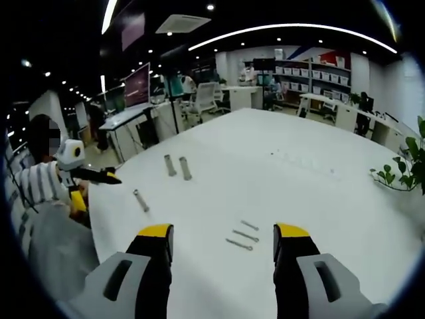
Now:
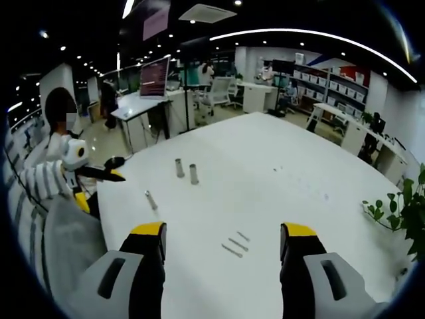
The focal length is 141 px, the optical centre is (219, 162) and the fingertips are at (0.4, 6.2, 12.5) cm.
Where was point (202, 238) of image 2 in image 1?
[202, 235]
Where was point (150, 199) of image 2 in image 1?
[140, 199]
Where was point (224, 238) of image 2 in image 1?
[227, 232]
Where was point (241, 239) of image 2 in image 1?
[247, 229]
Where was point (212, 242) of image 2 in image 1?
[215, 238]
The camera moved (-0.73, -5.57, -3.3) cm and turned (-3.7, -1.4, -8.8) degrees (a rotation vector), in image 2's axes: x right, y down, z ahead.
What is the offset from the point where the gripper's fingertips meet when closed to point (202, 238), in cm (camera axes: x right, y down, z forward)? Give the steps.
Same point in image 1: (202, 235)
Lens distortion: too large to triangulate
Depth by eye ≈ 28.8 cm
Right of the camera ≈ -3.9 cm
Down from the camera ≈ 17.4 cm
Offset = (right, down, depth) - fingertips = (-3.9, 17.4, 28.8) - (0.4, 6.2, 12.5) = (-4.3, 11.2, 16.3) cm
Is that point where the fingertips would close? no
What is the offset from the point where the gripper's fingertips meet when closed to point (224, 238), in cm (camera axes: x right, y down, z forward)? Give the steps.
Same point in image 1: (227, 232)
Lens distortion: too large to triangulate
Depth by eye ≈ 28.9 cm
Right of the camera ≈ 1.1 cm
Down from the camera ≈ 17.3 cm
Offset = (right, down, depth) - fingertips = (1.1, 17.3, 28.9) - (0.4, 6.2, 12.5) = (0.7, 11.1, 16.4) cm
Is that point where the fingertips would close? no
